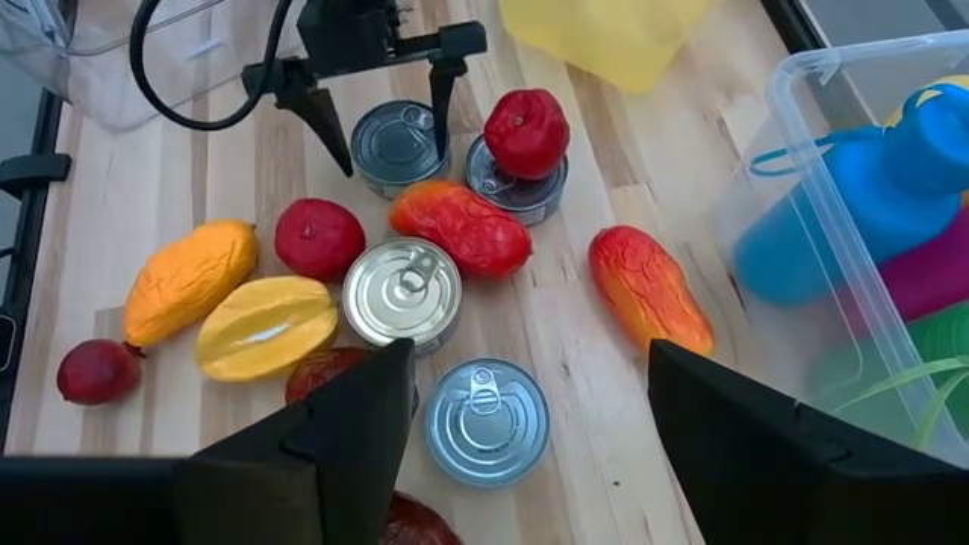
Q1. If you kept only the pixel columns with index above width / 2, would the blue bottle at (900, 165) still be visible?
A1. Yes.

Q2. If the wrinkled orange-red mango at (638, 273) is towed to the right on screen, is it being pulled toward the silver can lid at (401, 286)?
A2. No.

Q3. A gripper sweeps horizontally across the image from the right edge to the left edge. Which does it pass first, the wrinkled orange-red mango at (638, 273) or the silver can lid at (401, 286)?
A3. The wrinkled orange-red mango.

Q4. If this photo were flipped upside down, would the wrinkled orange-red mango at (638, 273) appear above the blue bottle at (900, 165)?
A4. Yes.

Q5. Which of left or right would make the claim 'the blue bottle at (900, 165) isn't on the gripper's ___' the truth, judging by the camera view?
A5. Left.

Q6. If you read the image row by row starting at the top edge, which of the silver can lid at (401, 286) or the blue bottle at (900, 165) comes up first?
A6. The blue bottle.

